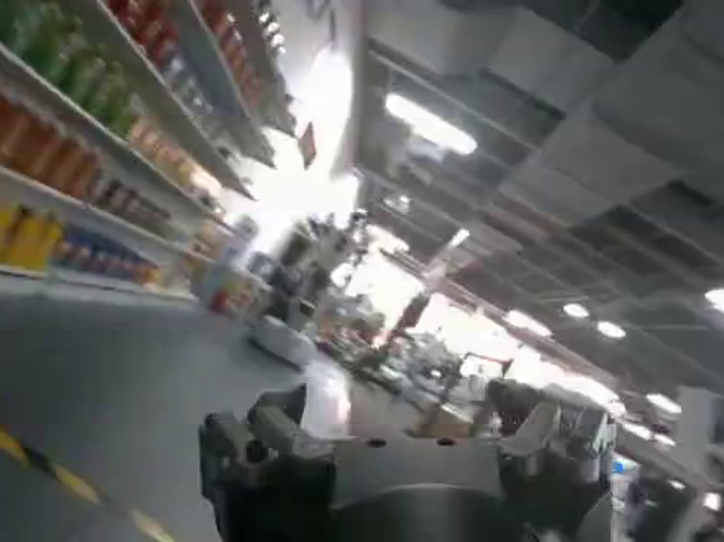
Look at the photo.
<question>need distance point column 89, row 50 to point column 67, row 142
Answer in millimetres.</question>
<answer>Around 330 mm.</answer>
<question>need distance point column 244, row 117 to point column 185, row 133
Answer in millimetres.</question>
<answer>Around 498 mm.</answer>
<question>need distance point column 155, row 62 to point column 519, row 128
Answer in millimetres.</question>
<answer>Around 3957 mm.</answer>
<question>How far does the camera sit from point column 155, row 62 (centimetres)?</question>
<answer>That's 197.1 cm.</answer>
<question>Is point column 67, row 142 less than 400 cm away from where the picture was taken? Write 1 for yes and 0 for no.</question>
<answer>1</answer>
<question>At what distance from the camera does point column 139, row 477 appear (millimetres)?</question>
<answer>1178 mm or so.</answer>
